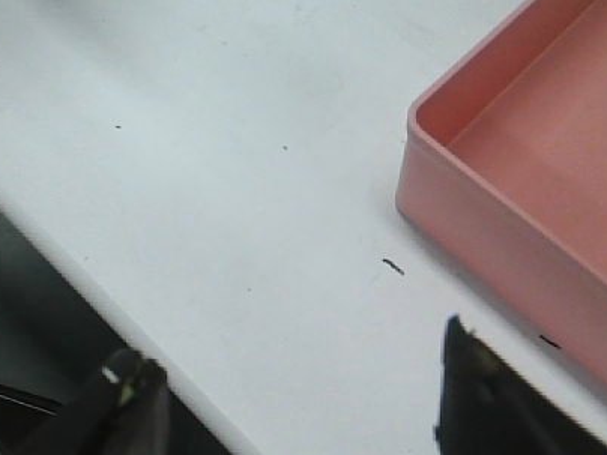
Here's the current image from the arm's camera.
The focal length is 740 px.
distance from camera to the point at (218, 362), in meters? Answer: 0.413 m
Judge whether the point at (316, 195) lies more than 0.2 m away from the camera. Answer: yes
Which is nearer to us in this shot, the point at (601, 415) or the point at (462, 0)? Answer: the point at (601, 415)
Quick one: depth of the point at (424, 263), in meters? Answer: 0.445 m
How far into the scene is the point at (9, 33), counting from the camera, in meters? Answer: 0.483 m
